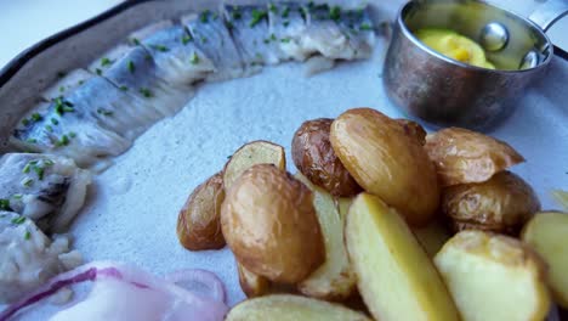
Query: The fish fillet piece seen at column 67, row 133: less than 700 mm from camera? Format: JSON
Result: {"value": true}
Query: Quick one: the sliced red onion seen at column 199, row 282 or the surface at column 504, row 248, which is farther out from the camera? Format: JSON
Result: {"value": "sliced red onion seen at column 199, row 282"}
Query: I'd like to know the distance between the fish fillet piece seen at column 67, row 133 and the sliced red onion seen at column 199, row 282. Use millimetres. Format: JSON
Result: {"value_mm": 93}
Query: Distance of the golden potato wedge seen at column 335, row 252 from camera < 600 mm? Format: JSON
Result: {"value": true}
